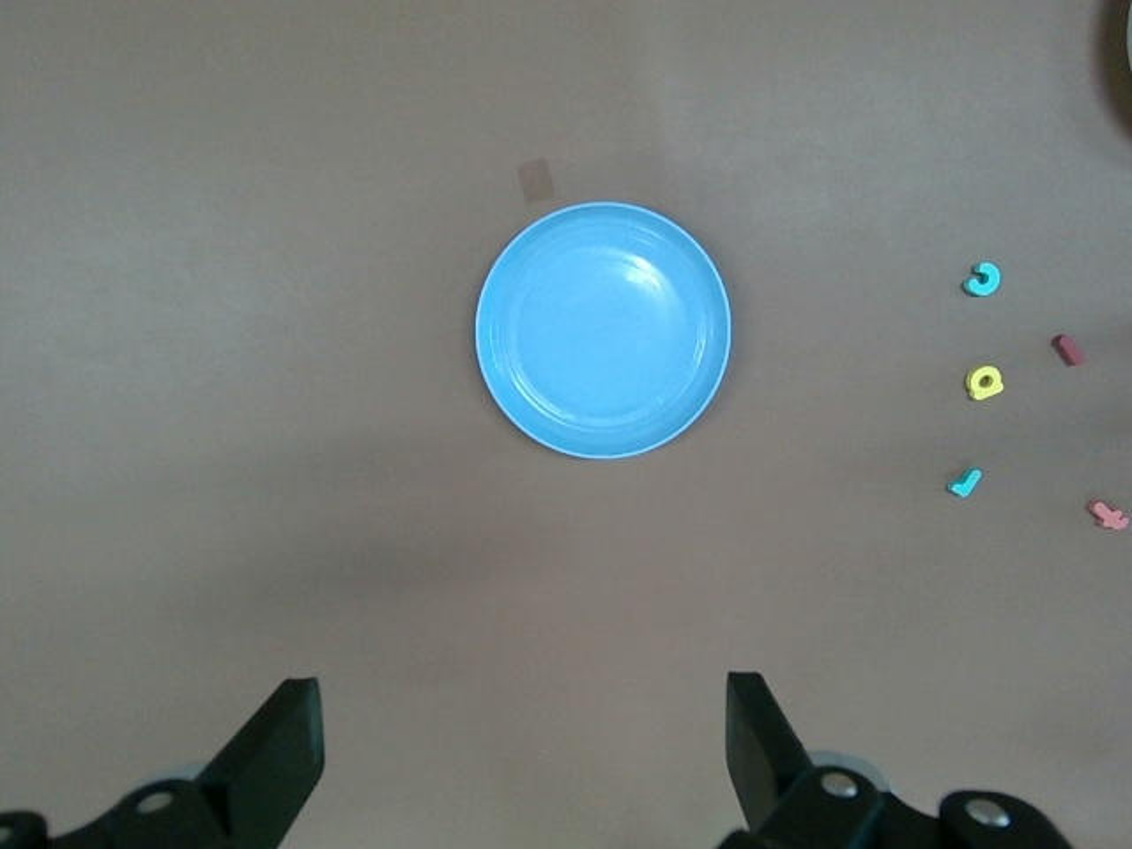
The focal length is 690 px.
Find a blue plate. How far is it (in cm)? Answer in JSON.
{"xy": [602, 329], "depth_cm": 54.6}
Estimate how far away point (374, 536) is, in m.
0.59
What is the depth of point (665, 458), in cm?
57.2
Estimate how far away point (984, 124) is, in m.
0.52
